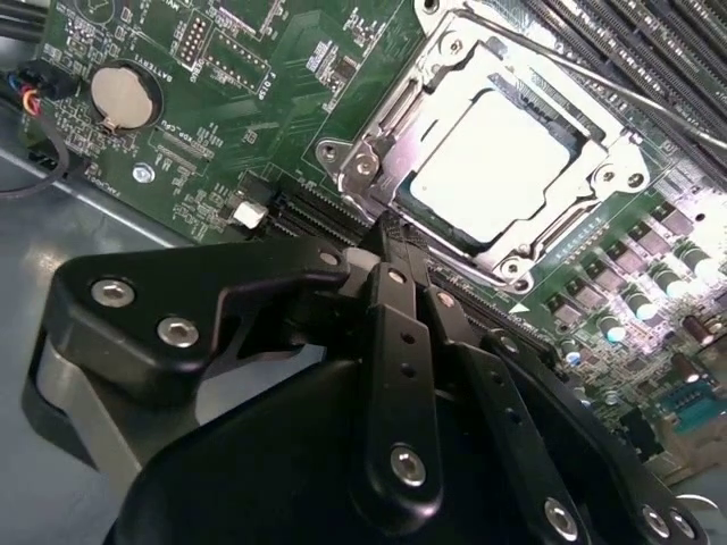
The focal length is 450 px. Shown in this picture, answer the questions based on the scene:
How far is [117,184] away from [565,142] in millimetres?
161

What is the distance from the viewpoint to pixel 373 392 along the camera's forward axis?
7.3 centimetres

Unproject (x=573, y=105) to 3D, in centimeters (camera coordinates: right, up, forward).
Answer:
(6.8, 5.3, 14.4)

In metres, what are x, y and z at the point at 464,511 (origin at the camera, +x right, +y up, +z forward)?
(0.015, -0.036, 0.067)

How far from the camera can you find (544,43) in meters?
0.136

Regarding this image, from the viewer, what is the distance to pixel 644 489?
0.273 ft

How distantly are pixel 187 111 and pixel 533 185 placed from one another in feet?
0.398

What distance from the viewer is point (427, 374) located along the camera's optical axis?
0.085m

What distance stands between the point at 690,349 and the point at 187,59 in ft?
0.767

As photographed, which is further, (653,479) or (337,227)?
(337,227)

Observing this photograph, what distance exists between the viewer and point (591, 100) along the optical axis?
14.4 centimetres

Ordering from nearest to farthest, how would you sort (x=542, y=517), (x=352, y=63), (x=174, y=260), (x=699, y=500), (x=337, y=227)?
(x=542, y=517) → (x=174, y=260) → (x=352, y=63) → (x=337, y=227) → (x=699, y=500)

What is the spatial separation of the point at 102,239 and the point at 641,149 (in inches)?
7.51

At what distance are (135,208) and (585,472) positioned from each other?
6.67 inches

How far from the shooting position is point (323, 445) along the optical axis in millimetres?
68

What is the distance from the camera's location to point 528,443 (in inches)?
3.05

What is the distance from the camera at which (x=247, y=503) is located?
0.181 ft

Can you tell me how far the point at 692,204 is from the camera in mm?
163

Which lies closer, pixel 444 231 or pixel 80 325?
pixel 80 325

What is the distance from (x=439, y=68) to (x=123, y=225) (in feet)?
0.412

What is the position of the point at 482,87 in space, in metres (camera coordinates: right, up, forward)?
(0.037, 0.057, 0.139)

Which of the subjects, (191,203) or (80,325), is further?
(191,203)

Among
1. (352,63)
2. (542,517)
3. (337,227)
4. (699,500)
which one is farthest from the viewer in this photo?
(699,500)
